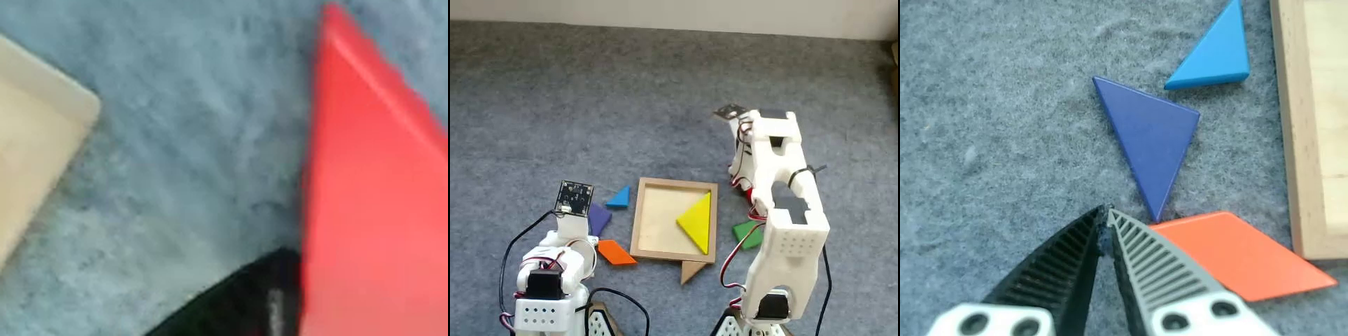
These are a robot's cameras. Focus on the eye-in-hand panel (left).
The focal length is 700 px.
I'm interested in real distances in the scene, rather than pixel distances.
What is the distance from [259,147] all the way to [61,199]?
0.038 m

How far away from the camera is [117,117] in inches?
4.39

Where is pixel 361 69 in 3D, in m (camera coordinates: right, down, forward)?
(0.018, -0.013, 0.090)

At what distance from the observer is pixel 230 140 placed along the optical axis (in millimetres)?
108

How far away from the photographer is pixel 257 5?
0.306 ft

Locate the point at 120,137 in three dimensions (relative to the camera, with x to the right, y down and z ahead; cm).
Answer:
(-1.6, -0.5, 11.4)

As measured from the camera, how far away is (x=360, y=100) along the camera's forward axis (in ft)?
0.300

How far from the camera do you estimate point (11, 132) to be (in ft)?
0.355

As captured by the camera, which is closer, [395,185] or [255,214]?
[395,185]

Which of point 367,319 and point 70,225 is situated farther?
point 70,225

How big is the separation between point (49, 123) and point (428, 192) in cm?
5.4

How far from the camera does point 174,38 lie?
100mm

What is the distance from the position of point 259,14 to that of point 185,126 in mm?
23

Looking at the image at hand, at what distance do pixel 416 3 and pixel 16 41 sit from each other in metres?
0.058

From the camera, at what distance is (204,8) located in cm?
9.6

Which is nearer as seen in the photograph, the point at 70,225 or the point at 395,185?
the point at 395,185

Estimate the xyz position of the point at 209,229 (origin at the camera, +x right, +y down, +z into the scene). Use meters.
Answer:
(-0.002, 0.010, 0.120)

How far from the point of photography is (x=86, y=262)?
0.133 metres

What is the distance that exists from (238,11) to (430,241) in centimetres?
4.2

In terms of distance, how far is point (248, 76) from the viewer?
0.329ft
